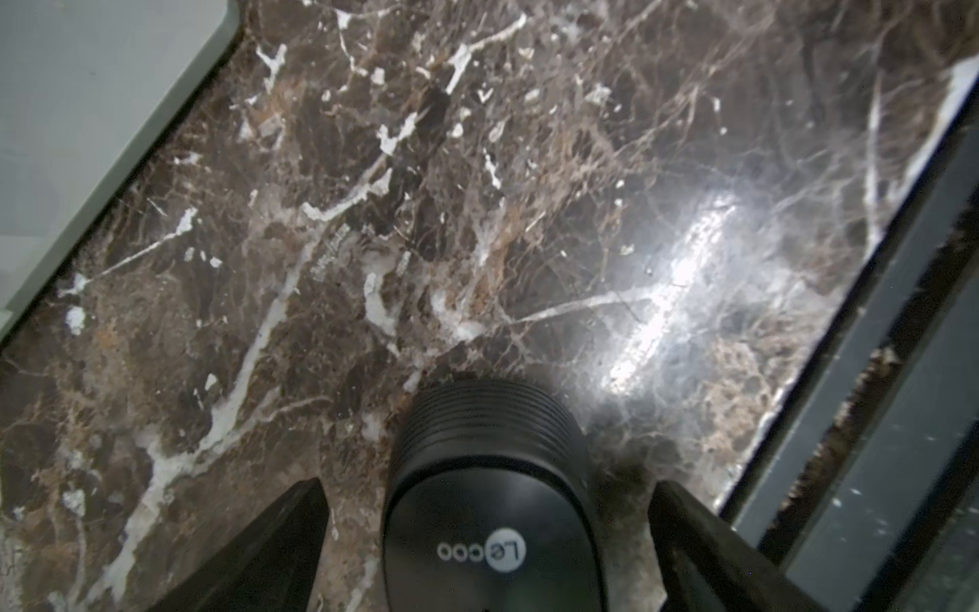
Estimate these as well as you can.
Up or down, going by the wrist camera, to point the end effector at the black rail seen at <874, 424>? up
Check whether the black mouse seen at <493, 509> sits less than 33 millimeters away from the jaw tips. yes
Could you work out how far sideways the hand has to go to line up with the black rail seen at <874, 424>? A rough figure will do. 109 millimeters to the right
Tell me the along-axis distance from the gripper's tips to the black rail seen at <874, 424>. A rough figure will do. 9 millimeters
